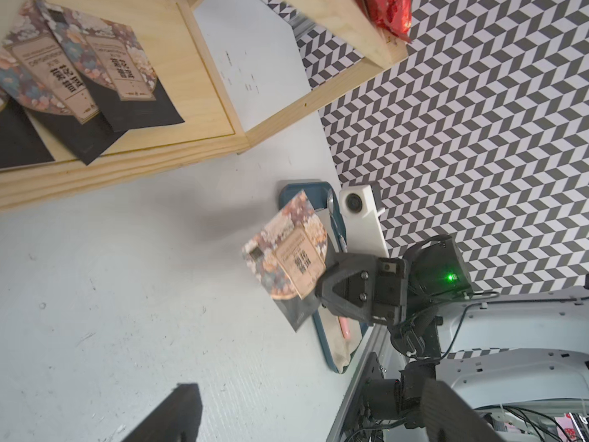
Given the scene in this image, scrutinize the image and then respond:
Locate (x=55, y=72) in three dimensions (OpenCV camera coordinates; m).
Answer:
(-0.176, -0.102, 0.210)

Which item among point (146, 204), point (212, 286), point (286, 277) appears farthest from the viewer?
point (212, 286)

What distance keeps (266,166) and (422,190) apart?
42.7cm

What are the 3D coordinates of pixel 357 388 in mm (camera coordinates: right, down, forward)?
(115, 284, 497)

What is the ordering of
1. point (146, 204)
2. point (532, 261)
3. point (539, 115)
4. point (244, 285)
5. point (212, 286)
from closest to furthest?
point (146, 204) → point (212, 286) → point (244, 285) → point (539, 115) → point (532, 261)

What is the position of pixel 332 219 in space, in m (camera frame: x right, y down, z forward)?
(0.085, 0.000, 0.607)

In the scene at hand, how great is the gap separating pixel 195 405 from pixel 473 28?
0.769 metres

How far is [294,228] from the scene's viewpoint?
240 millimetres

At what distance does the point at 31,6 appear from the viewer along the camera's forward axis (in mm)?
211

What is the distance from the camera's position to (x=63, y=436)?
0.172 meters

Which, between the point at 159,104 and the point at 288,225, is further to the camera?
the point at 159,104

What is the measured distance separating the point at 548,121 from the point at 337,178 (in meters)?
0.450

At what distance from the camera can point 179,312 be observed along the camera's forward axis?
10.26 inches

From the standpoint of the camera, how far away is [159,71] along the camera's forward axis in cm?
29.3

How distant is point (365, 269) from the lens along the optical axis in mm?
289

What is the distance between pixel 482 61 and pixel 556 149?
22.4cm

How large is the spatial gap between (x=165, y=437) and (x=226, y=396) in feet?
0.780

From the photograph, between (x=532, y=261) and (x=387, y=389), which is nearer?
(x=387, y=389)

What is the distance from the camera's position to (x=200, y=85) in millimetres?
335

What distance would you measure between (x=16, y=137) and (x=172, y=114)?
0.132m

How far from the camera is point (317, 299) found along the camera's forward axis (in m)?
0.256

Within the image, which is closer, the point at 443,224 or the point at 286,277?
the point at 286,277

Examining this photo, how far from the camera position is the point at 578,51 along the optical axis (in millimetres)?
519
